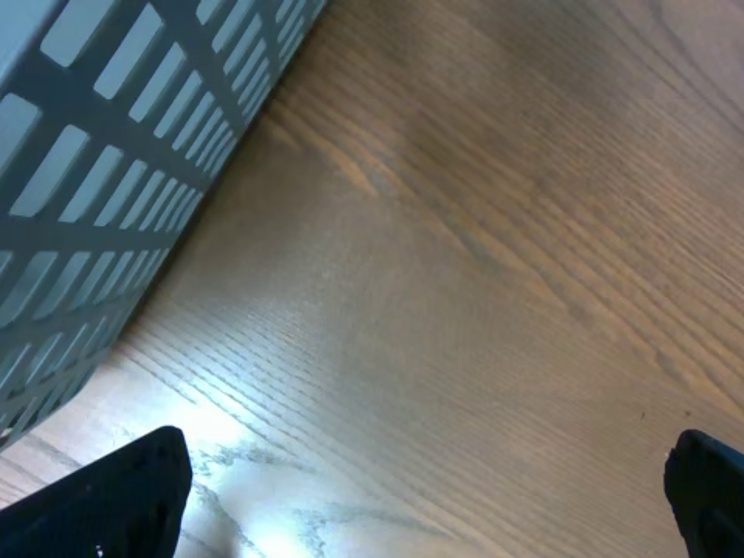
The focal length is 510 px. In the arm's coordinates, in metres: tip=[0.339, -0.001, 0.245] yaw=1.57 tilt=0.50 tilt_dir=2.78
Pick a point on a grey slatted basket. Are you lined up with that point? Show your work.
Grey slatted basket: at (65, 192)
Spot straight below the gripper: (353, 331)
Offset right in the picture ≈ -0.092 m
Offset up in the picture ≈ 0.058 m
Picture right, in the arm's axes = (cos(yaw), sin(yaw)) = (cos(1.57), sin(1.57)) = (0.001, 1.000)
Picture up, in the arm's axes = (-sin(yaw), cos(yaw)) = (-1.000, 0.001)
Move = offset right × picture right + offset up × picture up = -0.092 × (0.001, 1.000) + 0.058 × (-1.000, 0.001) = (-0.058, -0.092) m
Goal = tip + move = (0.339, -0.001) + (-0.058, -0.092) = (0.281, -0.093) m
Distance to move = √((-0.058)² + (-0.092)²) = 0.109 m
Lined up (within 0.02 m)? 0.109 ≥ 0.02, so no
